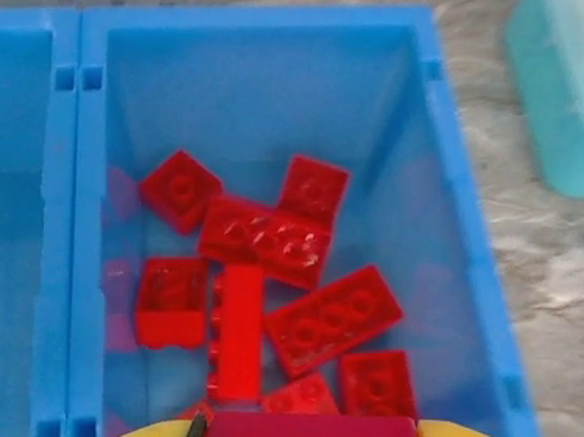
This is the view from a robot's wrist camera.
On a slide of this picture viewed from its reverse side, which way from the red lego near (341,314) is the studs-up brick near (179,190), left or right? right
If you swept your eyes up from the bottom edge of the picture, which of the red lego near (341,314) or the studs-up brick near (179,190) would you come to first? the red lego
Viewed from the camera, which direction does the red lego near (341,314) move if it trades places with the studs-up brick near (179,190): left or right? left
